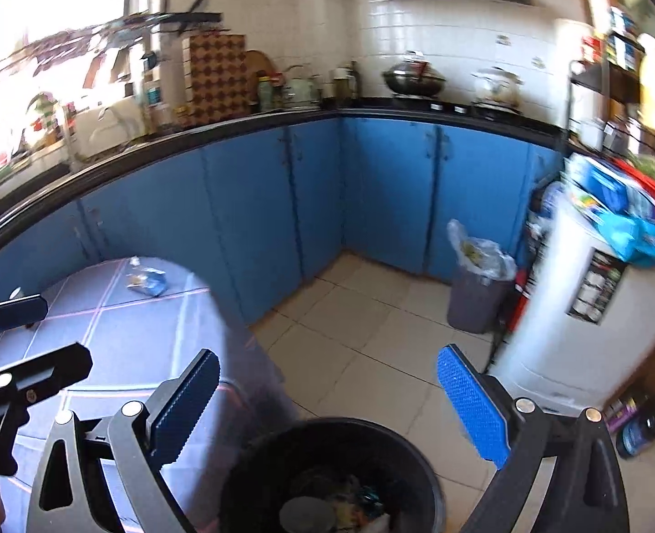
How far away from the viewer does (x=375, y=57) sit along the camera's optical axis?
1.34 meters

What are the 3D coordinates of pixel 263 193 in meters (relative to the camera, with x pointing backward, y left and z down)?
(-0.944, 0.223, -0.255)

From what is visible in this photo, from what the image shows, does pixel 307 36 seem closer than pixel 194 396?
No

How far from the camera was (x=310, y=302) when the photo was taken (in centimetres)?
125.1

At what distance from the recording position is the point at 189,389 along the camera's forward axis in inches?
3.24

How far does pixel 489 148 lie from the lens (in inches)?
33.89

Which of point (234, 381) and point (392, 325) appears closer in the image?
point (234, 381)

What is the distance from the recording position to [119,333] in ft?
0.97

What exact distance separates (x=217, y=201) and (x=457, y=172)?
0.89 meters

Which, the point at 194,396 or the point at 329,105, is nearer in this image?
the point at 194,396

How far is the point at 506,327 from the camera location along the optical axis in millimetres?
696

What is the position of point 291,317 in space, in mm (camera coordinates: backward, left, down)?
(-1173, 153, 216)

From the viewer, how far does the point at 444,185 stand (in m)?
1.04

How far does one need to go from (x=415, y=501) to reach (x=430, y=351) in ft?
2.64

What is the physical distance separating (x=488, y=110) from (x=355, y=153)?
674mm

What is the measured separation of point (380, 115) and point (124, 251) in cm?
106.1

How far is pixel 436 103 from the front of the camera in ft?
3.45

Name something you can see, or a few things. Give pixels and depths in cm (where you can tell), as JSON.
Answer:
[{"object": "blue cabinets", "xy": [255, 215], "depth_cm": 94.3}, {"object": "black trash bin", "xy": [328, 485], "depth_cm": 36.8}, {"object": "white appliance", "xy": [570, 325]}]
